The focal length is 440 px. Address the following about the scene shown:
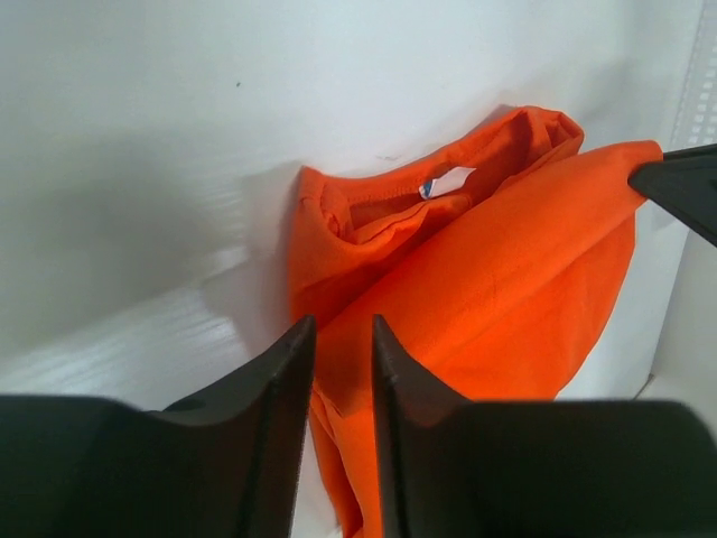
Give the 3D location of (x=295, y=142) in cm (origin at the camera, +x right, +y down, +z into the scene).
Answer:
(-2.4, -4.9, 16.5)

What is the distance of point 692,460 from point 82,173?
5.63 inches

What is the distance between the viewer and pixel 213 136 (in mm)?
144

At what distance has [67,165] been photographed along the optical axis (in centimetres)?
12.0

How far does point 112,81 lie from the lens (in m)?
0.12

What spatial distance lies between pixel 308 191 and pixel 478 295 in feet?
0.26

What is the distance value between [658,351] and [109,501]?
36.27 inches

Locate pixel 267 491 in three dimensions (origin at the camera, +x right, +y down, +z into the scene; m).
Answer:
(-0.015, 0.036, 0.073)

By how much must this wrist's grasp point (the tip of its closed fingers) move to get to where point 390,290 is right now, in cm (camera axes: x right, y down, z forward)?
(1.9, -1.0, 2.6)

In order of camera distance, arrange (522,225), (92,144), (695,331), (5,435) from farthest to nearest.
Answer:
(695,331) → (522,225) → (92,144) → (5,435)

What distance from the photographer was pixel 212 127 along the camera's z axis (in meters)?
0.14

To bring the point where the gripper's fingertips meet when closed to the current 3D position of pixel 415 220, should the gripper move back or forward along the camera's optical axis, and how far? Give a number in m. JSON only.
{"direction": "forward", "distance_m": 0.036}

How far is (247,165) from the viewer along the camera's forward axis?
155mm

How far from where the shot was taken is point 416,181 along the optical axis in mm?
210

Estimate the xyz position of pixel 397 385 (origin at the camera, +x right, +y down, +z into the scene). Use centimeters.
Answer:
(0.8, 2.2, 8.7)

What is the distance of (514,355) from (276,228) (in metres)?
0.16

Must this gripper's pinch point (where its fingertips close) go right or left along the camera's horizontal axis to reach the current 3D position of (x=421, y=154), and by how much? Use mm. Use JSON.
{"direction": "right", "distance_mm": 37}

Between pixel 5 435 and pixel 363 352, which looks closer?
pixel 5 435

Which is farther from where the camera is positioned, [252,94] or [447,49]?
[447,49]

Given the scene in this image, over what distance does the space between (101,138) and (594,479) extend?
13.9 centimetres

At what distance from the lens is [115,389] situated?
0.479 feet

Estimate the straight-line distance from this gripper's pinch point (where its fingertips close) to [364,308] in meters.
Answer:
0.02

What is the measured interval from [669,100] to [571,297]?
0.31 m

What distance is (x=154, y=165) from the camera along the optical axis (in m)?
0.14

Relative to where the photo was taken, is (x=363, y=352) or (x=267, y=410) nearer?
(x=267, y=410)

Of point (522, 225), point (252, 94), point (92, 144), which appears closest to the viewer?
point (92, 144)

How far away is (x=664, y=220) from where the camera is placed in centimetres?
55.1
